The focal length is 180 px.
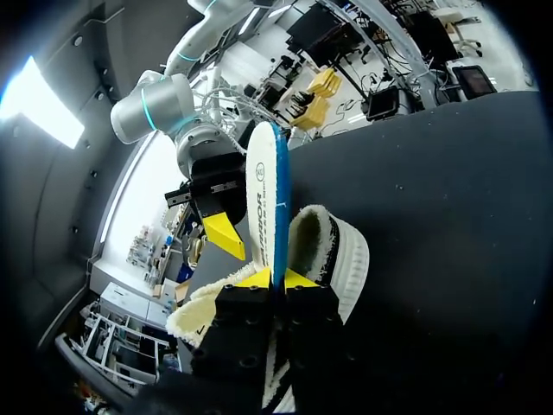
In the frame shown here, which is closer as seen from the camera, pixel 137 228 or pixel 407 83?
pixel 407 83

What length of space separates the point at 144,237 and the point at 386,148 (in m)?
5.04

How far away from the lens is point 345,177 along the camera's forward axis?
0.666ft

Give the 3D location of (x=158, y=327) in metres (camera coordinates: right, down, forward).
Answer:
(-2.439, 2.531, 2.472)

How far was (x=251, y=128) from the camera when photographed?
4.372ft

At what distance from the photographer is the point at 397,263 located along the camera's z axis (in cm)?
11.0

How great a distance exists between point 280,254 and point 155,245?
4962mm

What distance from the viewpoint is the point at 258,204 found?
115 millimetres

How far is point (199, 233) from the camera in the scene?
4.167ft

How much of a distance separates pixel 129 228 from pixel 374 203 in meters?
5.09

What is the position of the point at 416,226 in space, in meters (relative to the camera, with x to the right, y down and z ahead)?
(0.105, 0.018, 0.110)

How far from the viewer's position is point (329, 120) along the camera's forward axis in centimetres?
193.9

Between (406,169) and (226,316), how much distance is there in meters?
0.18

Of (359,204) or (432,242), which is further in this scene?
(359,204)

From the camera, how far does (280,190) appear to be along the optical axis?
0.10 metres

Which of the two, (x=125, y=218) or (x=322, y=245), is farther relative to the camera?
(x=125, y=218)

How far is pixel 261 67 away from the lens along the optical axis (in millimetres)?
4784
